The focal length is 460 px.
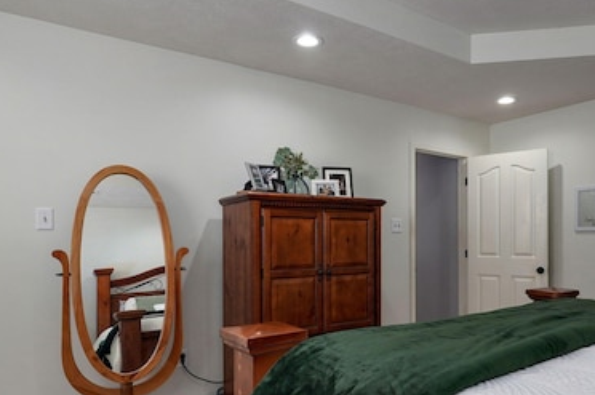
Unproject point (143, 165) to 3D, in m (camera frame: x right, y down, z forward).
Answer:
(-0.95, -0.18, 3.04)

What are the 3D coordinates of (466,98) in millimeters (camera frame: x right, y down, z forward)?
(1469, -841, 3992)

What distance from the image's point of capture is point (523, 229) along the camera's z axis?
4.05m

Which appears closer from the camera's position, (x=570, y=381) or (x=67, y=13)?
(x=570, y=381)

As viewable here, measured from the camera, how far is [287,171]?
335cm

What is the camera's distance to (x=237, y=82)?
3.43 metres

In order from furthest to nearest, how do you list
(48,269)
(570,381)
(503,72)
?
(503,72)
(48,269)
(570,381)

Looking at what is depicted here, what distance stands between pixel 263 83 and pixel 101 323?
196cm

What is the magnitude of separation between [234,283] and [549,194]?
307 cm

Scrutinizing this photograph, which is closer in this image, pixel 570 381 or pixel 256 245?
pixel 570 381

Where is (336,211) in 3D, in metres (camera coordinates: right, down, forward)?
(0.27, 0.11, 3.12)

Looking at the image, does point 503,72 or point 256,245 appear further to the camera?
point 503,72

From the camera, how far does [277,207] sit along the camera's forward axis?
2896 mm

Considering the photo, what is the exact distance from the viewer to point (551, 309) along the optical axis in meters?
1.82

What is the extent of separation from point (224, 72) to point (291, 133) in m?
0.63

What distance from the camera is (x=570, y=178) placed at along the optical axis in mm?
4025

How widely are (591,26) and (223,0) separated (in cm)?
238

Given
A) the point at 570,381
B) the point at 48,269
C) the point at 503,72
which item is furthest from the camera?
the point at 503,72

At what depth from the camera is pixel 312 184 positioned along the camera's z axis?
344 cm

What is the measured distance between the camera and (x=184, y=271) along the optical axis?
310cm

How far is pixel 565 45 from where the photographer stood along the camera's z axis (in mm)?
3083

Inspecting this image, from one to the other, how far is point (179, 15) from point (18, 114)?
3.40 feet

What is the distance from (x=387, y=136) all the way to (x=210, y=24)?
1.86 m
